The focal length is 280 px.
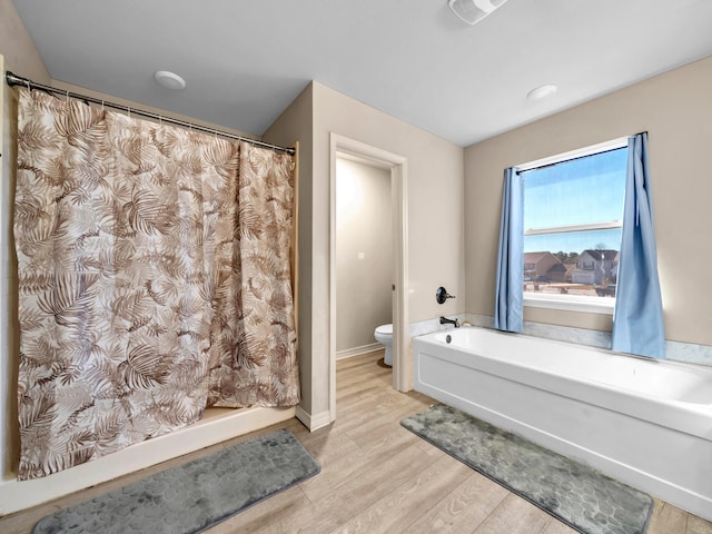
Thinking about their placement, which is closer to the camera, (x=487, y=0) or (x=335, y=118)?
(x=487, y=0)

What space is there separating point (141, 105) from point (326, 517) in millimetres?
3034

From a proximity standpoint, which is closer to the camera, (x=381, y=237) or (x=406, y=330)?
(x=406, y=330)

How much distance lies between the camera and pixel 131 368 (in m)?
1.58

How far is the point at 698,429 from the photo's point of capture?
4.06 ft

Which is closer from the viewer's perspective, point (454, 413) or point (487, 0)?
point (487, 0)

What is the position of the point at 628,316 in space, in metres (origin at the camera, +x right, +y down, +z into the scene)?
(1.90, 0.35, 1.93)

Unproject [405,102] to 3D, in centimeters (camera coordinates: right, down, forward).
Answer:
(39, -129, 218)

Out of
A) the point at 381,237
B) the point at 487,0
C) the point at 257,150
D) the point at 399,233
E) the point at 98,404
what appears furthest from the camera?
the point at 381,237

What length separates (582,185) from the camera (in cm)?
232

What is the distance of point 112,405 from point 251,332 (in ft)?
2.61

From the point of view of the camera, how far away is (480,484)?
1.45 m

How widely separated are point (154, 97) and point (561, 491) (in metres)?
3.59

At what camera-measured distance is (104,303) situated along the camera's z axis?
1.50 m

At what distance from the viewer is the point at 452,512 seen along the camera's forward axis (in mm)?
1288

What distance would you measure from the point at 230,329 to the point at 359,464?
1.19m

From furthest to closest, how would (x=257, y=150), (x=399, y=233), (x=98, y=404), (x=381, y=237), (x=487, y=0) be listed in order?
(x=381, y=237)
(x=399, y=233)
(x=257, y=150)
(x=98, y=404)
(x=487, y=0)

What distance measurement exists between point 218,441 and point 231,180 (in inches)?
68.6

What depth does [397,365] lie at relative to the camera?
8.20 feet

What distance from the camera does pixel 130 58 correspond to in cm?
169

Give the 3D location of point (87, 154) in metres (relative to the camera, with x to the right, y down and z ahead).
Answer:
(-1.42, -0.60, 1.46)

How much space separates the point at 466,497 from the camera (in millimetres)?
1366

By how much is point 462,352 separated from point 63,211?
257 cm
